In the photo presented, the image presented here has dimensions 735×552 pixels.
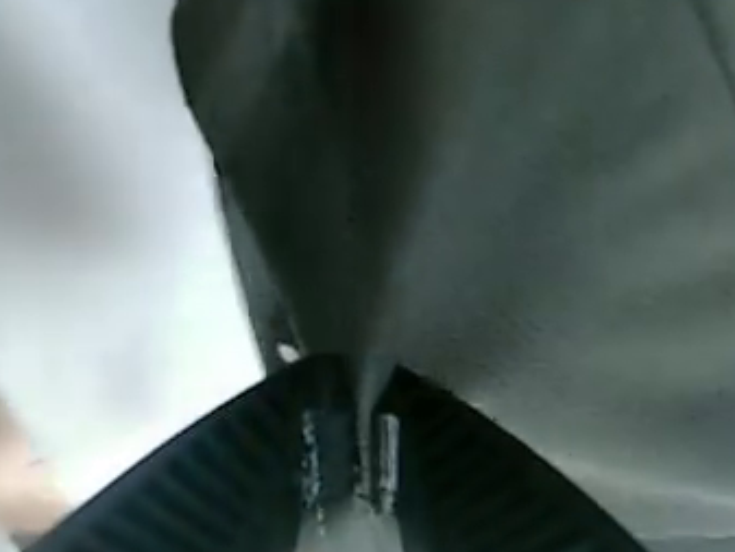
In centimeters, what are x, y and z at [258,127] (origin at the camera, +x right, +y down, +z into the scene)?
(-1.5, -2.0, 13.6)

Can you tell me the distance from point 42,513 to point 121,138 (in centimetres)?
7.0

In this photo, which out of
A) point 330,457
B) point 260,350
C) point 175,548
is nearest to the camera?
point 175,548

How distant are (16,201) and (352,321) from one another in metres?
0.05

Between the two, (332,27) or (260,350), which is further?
(260,350)

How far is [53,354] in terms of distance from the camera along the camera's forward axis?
0.512 ft

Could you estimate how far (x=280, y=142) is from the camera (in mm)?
137

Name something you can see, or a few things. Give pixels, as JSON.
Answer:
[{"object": "dark grey shirt", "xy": [629, 158]}]

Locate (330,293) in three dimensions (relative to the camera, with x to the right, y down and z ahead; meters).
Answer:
(-0.005, 0.002, 0.142)

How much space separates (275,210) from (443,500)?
51 millimetres

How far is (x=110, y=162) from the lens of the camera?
0.14m

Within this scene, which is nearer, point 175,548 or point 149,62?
point 175,548

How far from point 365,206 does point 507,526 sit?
53 millimetres

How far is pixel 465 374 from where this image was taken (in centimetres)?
15.2

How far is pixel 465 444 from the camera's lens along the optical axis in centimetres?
11.7

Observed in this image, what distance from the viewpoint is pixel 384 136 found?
0.14 metres

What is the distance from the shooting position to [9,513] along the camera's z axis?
17.1 cm

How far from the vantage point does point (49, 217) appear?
145mm
